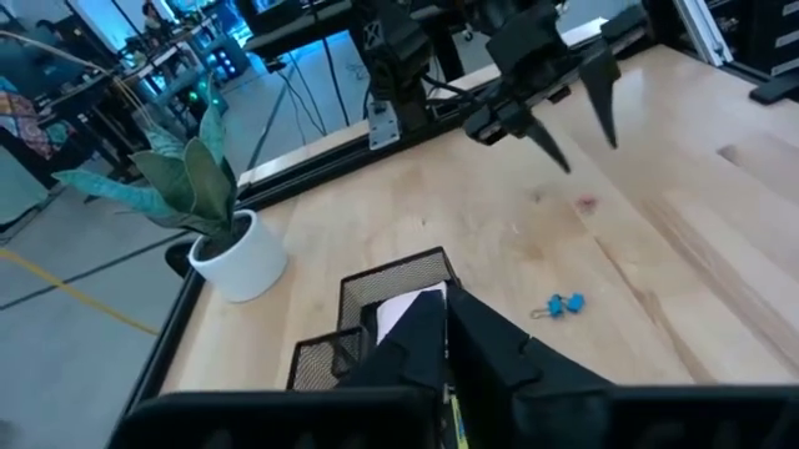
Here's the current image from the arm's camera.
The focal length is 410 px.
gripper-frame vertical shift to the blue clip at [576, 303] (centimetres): 11.3 down
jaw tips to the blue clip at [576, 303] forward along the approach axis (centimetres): 18.9
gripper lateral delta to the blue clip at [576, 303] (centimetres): 12.9 right
